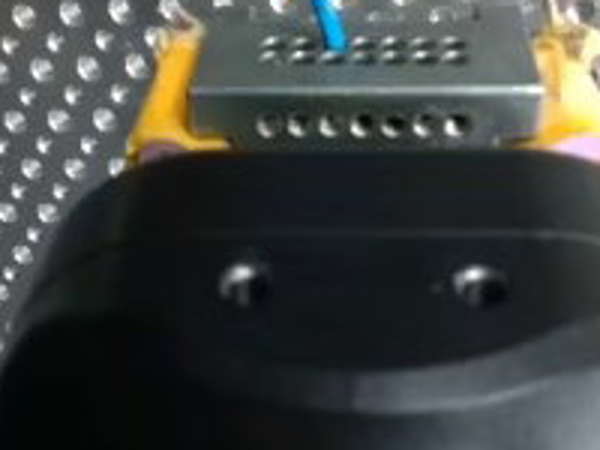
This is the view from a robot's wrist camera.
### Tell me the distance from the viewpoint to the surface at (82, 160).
It's 347 millimetres away.

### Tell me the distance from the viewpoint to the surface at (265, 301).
It's 77 millimetres away.

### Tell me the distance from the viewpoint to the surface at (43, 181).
It's 359 millimetres away.

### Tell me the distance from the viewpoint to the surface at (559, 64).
It's 126 millimetres away.

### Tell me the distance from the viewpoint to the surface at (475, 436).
It's 69 millimetres away.

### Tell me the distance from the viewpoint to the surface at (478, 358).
It's 71 millimetres away.

